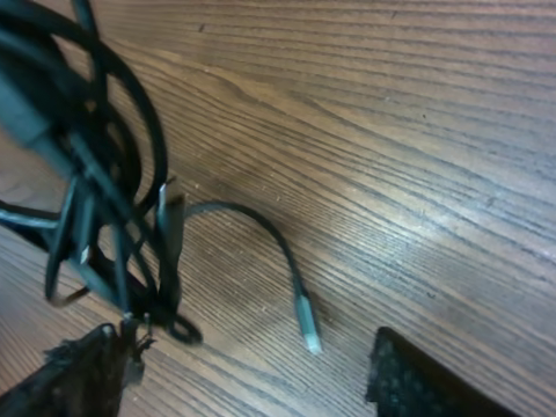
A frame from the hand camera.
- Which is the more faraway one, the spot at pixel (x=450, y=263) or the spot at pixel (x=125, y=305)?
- Farther: the spot at pixel (x=450, y=263)
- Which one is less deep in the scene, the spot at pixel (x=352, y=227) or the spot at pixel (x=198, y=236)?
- Going with the spot at pixel (x=352, y=227).
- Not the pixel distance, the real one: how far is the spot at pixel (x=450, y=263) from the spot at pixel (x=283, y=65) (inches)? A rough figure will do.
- The distance is about 6 inches.
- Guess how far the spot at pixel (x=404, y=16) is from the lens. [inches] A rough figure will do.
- Maybe 9 inches.
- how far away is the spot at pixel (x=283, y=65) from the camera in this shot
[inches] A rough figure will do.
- Maybe 10 inches.
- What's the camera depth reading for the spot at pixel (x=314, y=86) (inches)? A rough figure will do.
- 10 inches from the camera.
